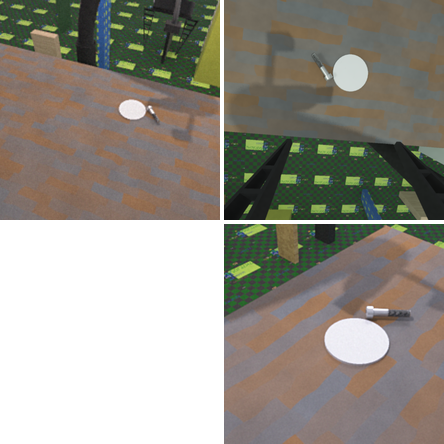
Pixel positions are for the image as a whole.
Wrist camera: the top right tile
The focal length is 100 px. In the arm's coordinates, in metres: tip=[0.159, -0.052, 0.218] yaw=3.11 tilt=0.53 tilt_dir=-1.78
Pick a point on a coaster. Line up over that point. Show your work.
Coaster: pixel (350, 72)
Going straight down, the gripper lands at: (330, 114)
Error right in the image: about 0.047 m
Error up in the image: about 0.107 m
Image right, in the arm's axes = (cos(yaw), sin(yaw)) = (cos(3.11), sin(3.11)) = (-1.000, 0.032)
Image up, in the arm's axes = (-sin(yaw), cos(yaw)) = (-0.032, -1.000)
Move = error right * image right + error up * image up = 0.047 * (-1.000, 0.032) + 0.107 * (-0.032, -1.000) = (-0.050, -0.105) m
New position = tip + move = (0.159, -0.052) + (-0.050, -0.105) = (0.109, -0.157) m
Distance to move = sqrt((-0.050)^2 + (-0.105)^2) = 0.116 m
Lined up already (within 0.02 m)? 0.116 >= 0.02, so no
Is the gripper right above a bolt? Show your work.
Bolt: pixel (322, 67)
Going straight down, the gripper lands at: (330, 114)
Error right in the image: about -0.023 m
Error up in the image: about 0.111 m
Image right, in the arm's axes = (cos(yaw), sin(yaw)) = (cos(3.11), sin(3.11)) = (-1.000, 0.032)
Image up, in the arm's axes = (-sin(yaw), cos(yaw)) = (-0.032, -1.000)
Move = error right * image right + error up * image up = -0.023 * (-1.000, 0.032) + 0.111 * (-0.032, -1.000) = (0.019, -0.112) m
New position = tip + move = (0.159, -0.052) + (0.019, -0.112) = (0.178, -0.164) m
Distance to move = sqrt(0.019^2 + (-0.112)^2) = 0.114 m
Lined up (within 0.02 m)? 0.114 >= 0.02, so no
